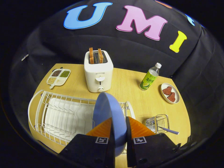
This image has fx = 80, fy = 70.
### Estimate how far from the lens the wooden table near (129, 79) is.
The camera is 50.7 cm from the wooden table near (129, 79).

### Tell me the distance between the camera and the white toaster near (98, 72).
29.0 cm.

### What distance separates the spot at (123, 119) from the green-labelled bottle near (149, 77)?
Close to 34.0 cm.

